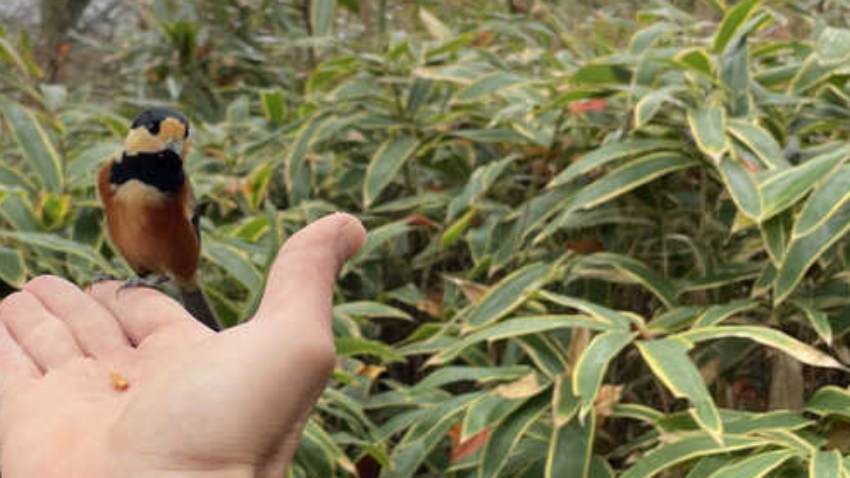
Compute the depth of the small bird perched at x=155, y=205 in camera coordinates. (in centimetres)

It's 60.6 cm away.

